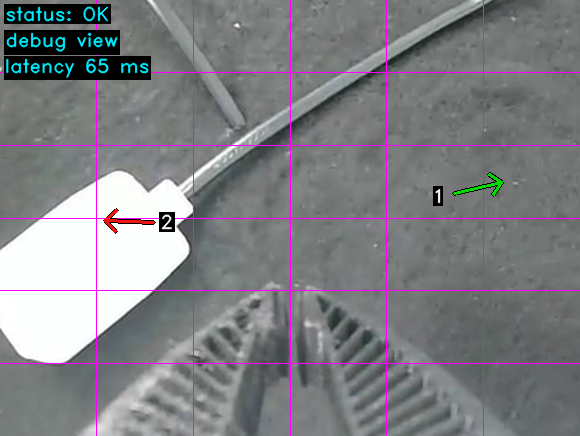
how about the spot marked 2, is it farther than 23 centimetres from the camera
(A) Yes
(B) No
(B) No
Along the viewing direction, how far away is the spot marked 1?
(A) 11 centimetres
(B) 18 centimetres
(B) 18 centimetres
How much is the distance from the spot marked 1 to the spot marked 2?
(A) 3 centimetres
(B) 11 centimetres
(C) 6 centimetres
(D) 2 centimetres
(B) 11 centimetres
